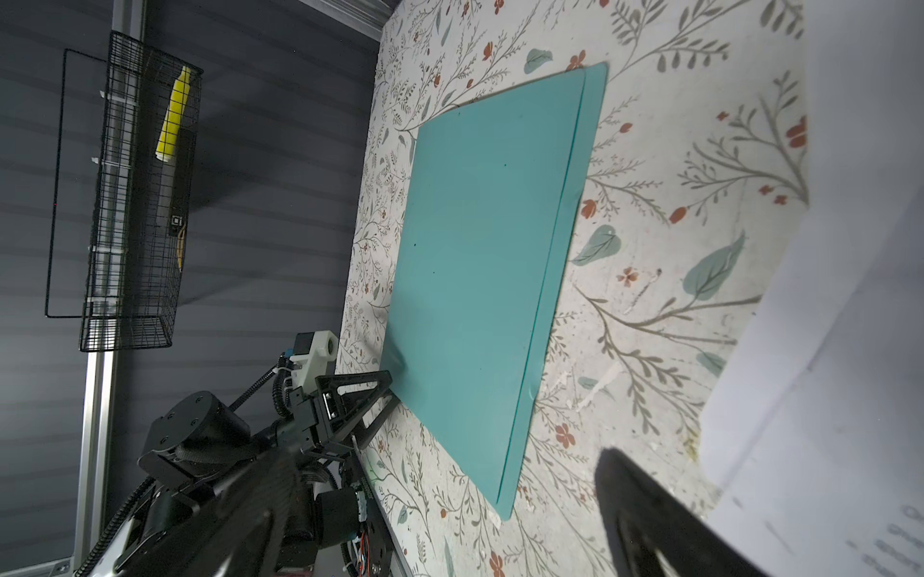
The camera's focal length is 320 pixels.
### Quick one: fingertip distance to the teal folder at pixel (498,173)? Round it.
24 centimeters

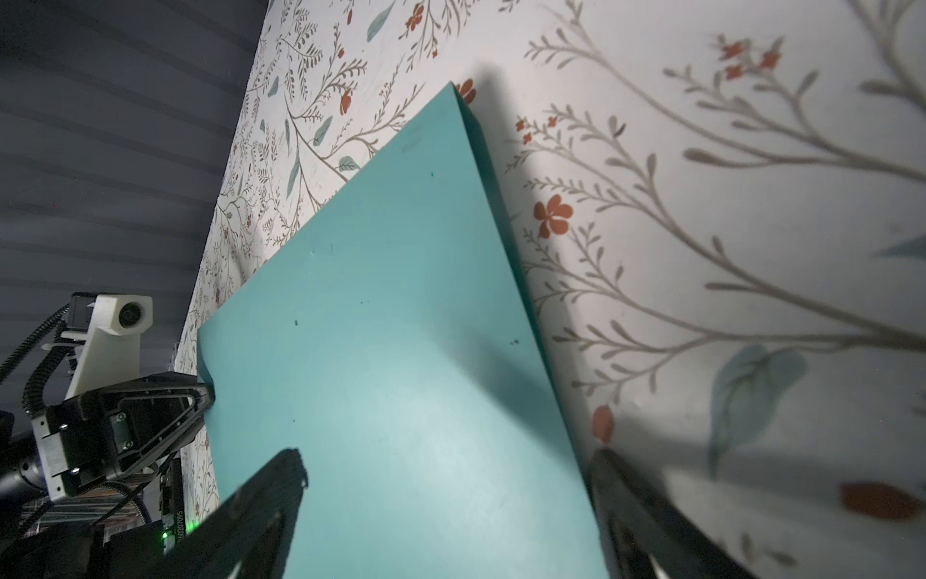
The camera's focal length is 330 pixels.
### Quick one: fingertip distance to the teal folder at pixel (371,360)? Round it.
7 centimeters

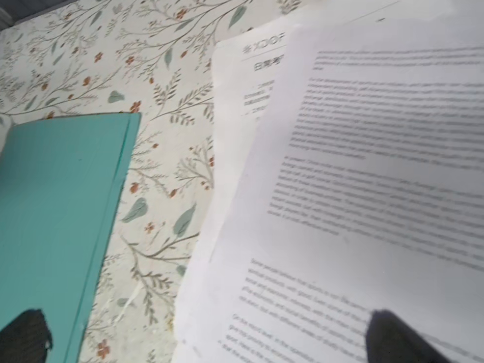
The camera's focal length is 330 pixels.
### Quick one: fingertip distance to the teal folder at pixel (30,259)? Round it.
36 centimeters

